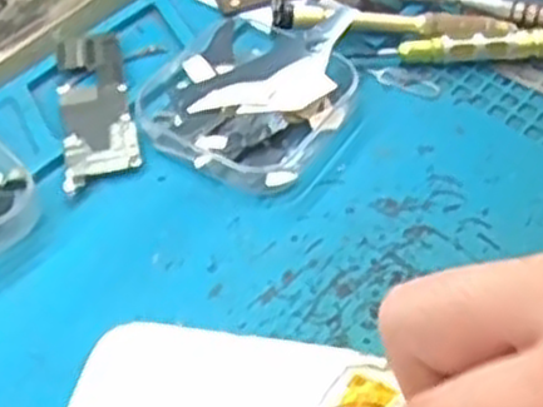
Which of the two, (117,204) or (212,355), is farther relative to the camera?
(117,204)

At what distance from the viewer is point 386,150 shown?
32.5 cm

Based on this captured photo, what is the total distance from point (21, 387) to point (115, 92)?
0.11 meters

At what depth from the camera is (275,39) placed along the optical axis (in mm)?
350

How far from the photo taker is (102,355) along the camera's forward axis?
27.4 cm

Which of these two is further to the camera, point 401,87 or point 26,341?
point 401,87

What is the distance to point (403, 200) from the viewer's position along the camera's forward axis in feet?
1.02

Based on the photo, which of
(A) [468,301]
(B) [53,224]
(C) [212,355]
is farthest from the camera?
(B) [53,224]

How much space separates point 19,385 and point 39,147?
3.44 inches

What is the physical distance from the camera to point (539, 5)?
1.153 ft

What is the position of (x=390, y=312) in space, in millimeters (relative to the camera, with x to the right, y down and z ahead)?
(27, 25, 215)

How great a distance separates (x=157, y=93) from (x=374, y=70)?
0.08m

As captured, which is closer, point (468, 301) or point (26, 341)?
point (468, 301)

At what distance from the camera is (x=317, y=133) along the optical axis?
1.078 feet

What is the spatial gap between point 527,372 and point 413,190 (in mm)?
139

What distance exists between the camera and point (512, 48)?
0.34 metres

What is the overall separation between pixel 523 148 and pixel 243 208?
0.10 metres

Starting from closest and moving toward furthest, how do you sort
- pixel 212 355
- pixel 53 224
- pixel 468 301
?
pixel 468 301, pixel 212 355, pixel 53 224

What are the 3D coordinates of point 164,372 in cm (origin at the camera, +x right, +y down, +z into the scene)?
(-2.8, 4.6, 27.1)

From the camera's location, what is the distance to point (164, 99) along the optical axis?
340 millimetres

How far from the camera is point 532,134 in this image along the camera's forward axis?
32.7 centimetres

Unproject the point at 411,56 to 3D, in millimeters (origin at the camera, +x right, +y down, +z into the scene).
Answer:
(52, -55, 346)

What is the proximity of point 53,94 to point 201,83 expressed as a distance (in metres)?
0.05
